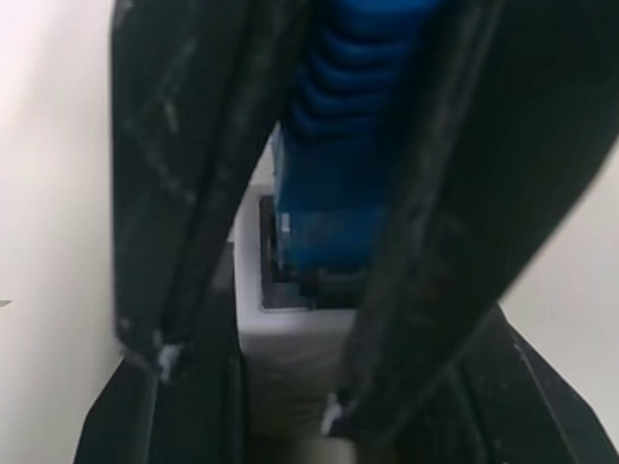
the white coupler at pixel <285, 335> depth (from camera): 2.8 inches
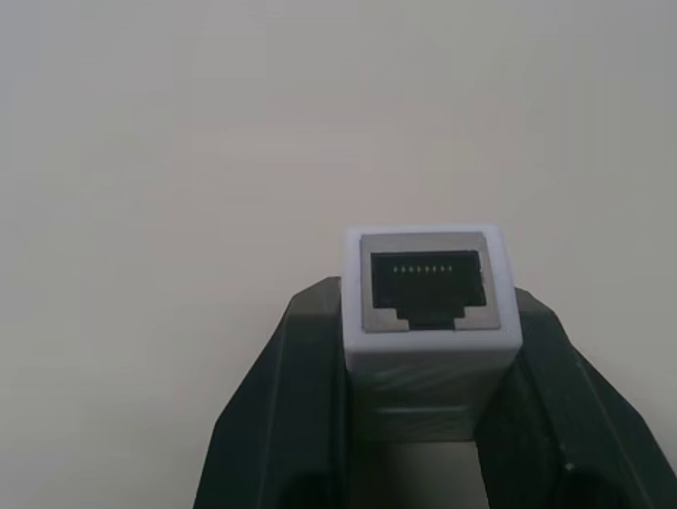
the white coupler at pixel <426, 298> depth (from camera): 2.8 inches
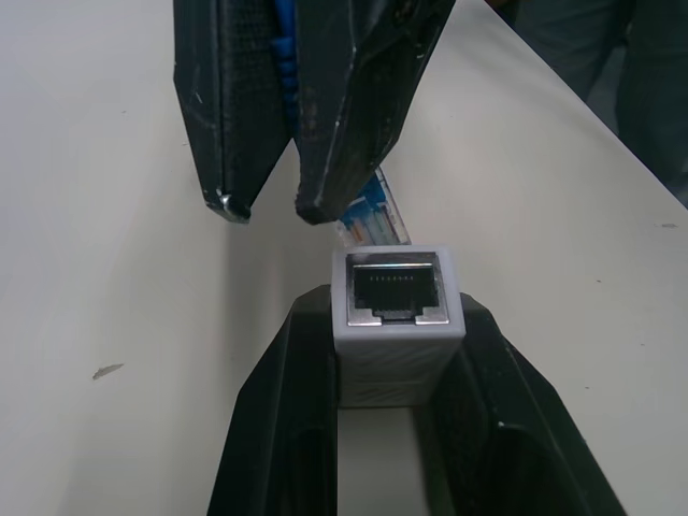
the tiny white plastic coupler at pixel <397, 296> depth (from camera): 2.8 inches
